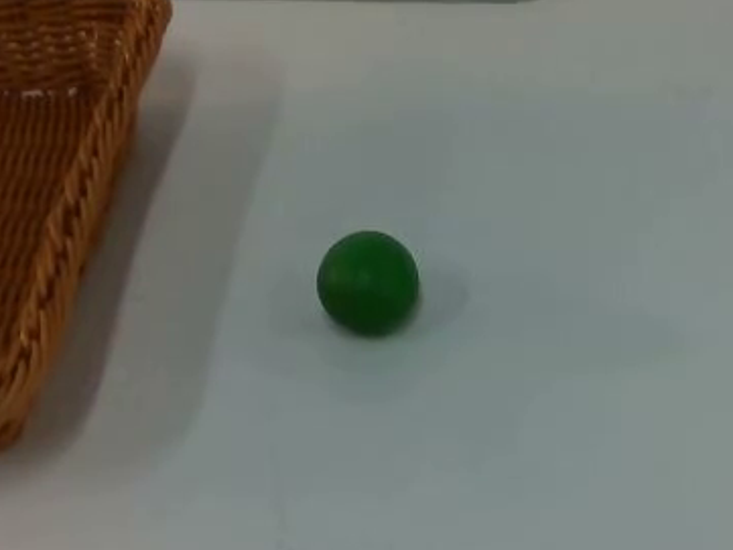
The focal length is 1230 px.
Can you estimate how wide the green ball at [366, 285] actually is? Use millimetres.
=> about 46 mm
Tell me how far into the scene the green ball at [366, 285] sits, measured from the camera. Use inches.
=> about 20.7 in
